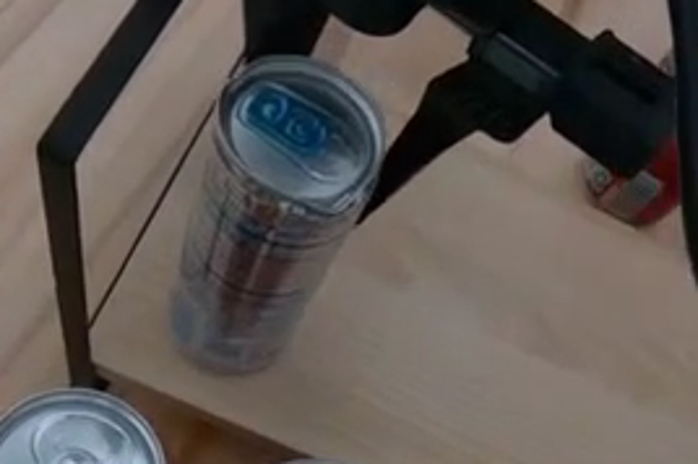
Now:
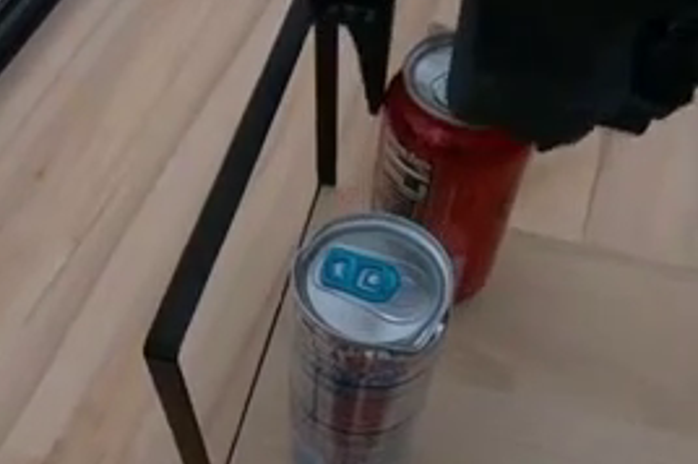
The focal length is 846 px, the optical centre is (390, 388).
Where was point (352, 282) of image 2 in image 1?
[280, 127]
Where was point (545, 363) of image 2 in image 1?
[446, 272]
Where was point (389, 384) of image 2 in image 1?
[297, 244]
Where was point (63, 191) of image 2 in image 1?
out of view
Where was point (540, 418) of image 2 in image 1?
[431, 324]
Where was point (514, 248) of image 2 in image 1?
hidden
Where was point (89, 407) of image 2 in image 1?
out of view
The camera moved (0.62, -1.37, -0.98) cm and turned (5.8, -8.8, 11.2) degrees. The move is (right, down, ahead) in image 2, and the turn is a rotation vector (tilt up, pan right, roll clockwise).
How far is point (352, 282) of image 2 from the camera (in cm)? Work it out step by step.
Same point in image 1: (280, 127)
Lens distortion: small
Without the rotation = (280, 127) rotated by (-5.8, 8.8, -11.2) degrees = (372, 233)
Parallax in y = 233 - 282 = -49 px
Pixels from centre = 233 - 388 = -155 px
Depth = (focal length × move down - pixels from centre × move ahead) / parallax = (846 × (-1.37) - (-155) × (-0.98)) / (-49) = (-1159.02 - 151.9) / (-49) = -1310.92 / (-49) = 26.8 cm
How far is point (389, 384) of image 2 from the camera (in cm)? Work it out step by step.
Same point in image 1: (297, 244)
Lens distortion: small
Without the rotation = (297, 244) rotated by (-5.8, 8.8, -11.2) degrees = (410, 339)
Parallax in y = 339 - 384 = -45 px
Pixels from centre = 339 - 388 = -49 px
Depth = (focal length × move down - pixels from centre × move ahead) / parallax = (846 × (-1.37) - (-49) × (-0.98)) / (-45) = (-1159.02 - 48.02) / (-45) = -1207.04 / (-45) = 26.8 cm
